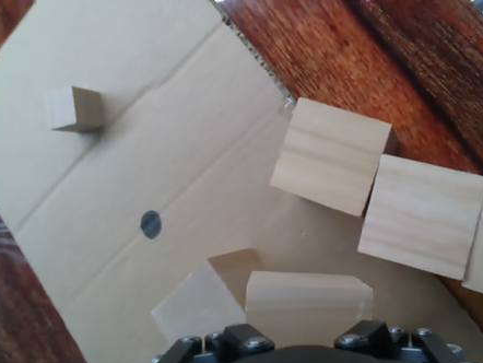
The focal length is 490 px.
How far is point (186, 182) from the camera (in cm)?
39.5
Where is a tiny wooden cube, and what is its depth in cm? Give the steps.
Location: (74, 103)
Endpoints: (74, 88), (74, 130)
Span in pixels = 130 - 88 = 42 px
Real span ≈ 3.4 cm
Distance from the camera = focal length × real span / span in pixels = 490 × 3.4 / 42 = 39.7 cm
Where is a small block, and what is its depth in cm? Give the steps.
Location: (420, 227)
Endpoints: (369, 202), (475, 229)
Span in pixels = √((475 - 369)² + (229 - 202)²) = 109 px
Real span ≈ 6.0 cm
Distance from the camera = focal length × real span / span in pixels = 490 × 6.0 / 109 = 27.0 cm
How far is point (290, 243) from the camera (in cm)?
36.4
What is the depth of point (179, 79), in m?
0.40
